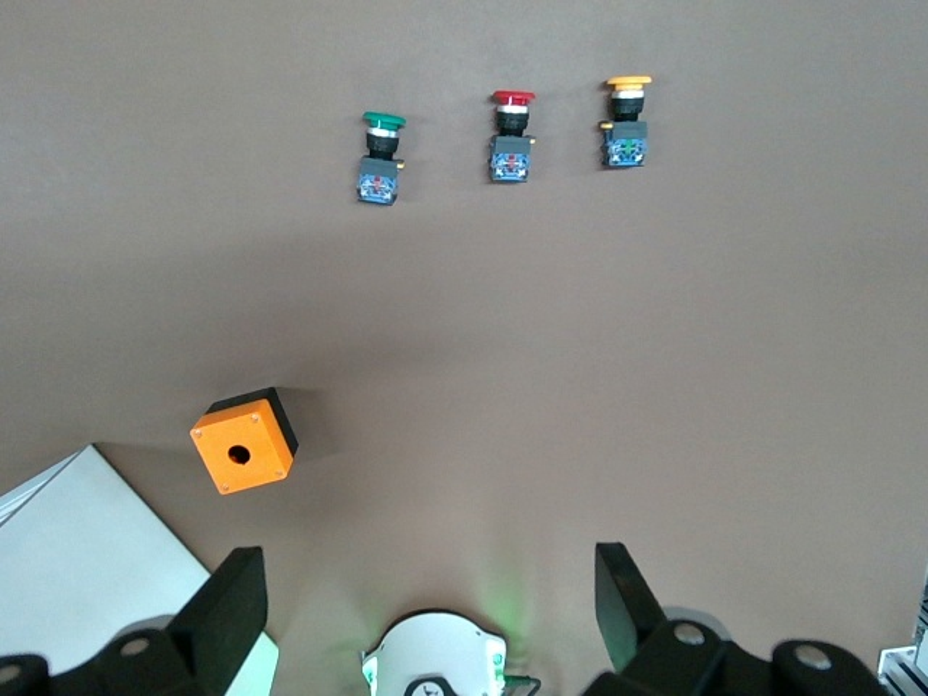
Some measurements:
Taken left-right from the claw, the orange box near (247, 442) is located 20.1 centimetres left.
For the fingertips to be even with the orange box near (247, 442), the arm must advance 37.9 centimetres.
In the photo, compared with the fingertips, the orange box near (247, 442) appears higher.
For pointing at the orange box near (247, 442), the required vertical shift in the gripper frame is down.
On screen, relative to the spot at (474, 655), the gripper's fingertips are higher.
